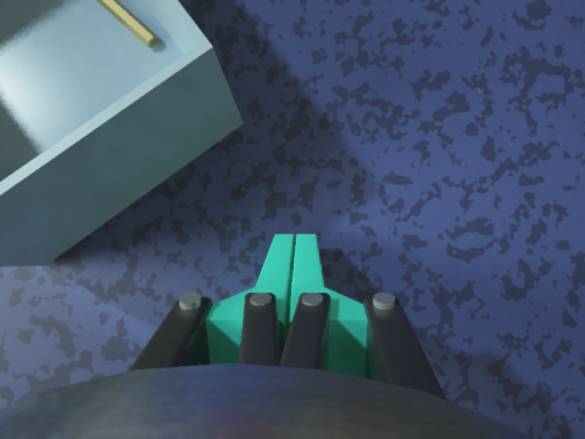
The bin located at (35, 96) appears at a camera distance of 145 mm.
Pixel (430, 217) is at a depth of 142 mm.
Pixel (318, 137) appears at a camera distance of 145 mm.
